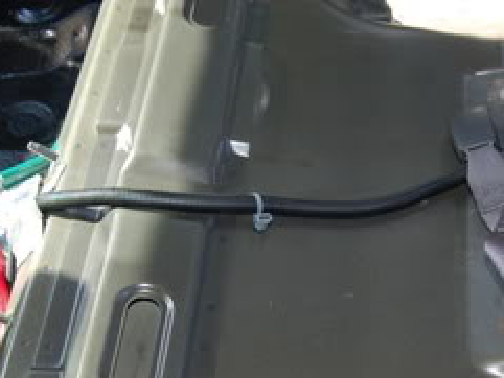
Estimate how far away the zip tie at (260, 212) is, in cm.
116.7
